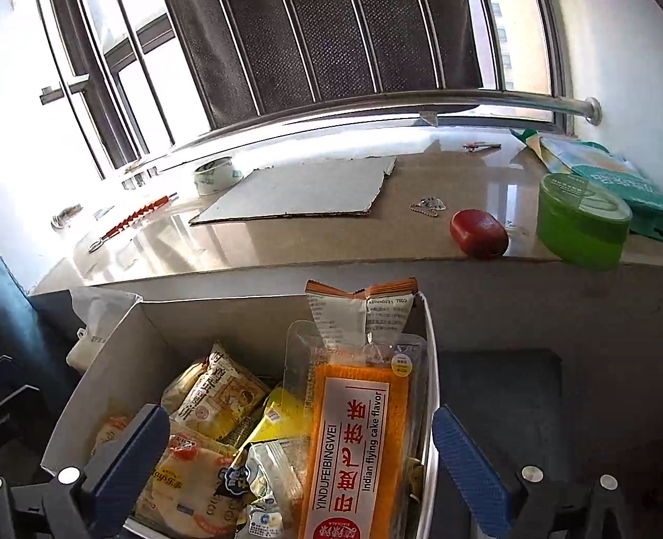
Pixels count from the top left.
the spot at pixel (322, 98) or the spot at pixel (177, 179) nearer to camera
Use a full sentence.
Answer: Between the spot at pixel (322, 98) and the spot at pixel (177, 179), the one more in the foreground is the spot at pixel (322, 98).
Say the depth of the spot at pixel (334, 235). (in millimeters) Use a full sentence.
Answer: The estimated depth of the spot at pixel (334, 235) from the camera is 327 millimetres.
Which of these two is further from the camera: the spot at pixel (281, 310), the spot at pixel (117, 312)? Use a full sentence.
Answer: Out of the spot at pixel (281, 310) and the spot at pixel (117, 312), the one further from the camera is the spot at pixel (117, 312).
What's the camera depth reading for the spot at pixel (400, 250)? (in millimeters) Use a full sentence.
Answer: The camera sees the spot at pixel (400, 250) at a depth of 285 millimetres.
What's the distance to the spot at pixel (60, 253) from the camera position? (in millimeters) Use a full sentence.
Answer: The spot at pixel (60, 253) is at a depth of 562 millimetres.
